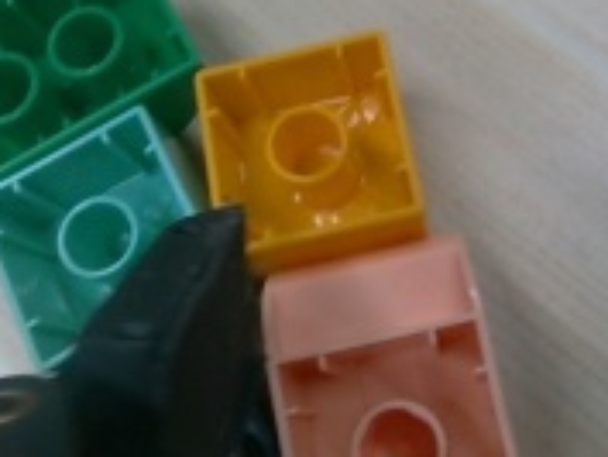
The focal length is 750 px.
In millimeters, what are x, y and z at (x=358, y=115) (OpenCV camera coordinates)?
(10, -19, 125)

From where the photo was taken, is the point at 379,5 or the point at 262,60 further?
the point at 379,5

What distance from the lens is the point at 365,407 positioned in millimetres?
111

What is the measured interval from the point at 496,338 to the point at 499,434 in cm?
2.5

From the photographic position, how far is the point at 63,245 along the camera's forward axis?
0.406ft

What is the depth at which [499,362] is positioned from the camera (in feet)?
0.411

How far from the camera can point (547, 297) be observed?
12.6cm

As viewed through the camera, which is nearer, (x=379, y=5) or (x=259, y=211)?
(x=259, y=211)

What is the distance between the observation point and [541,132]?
5.26 inches

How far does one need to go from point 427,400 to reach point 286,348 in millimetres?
22

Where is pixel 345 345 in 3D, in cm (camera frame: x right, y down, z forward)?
(0.6, 1.7, 11.0)

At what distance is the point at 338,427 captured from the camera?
4.36 inches

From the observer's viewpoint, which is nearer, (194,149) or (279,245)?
(279,245)

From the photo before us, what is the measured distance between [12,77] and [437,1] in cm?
7.9

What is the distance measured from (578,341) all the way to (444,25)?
65mm

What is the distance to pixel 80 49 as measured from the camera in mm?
135

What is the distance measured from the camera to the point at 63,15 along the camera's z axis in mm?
139

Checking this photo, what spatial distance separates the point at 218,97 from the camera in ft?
0.411

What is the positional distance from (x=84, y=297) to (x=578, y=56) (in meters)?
0.098

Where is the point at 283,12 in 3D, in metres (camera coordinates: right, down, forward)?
(-0.004, -0.044, 0.151)
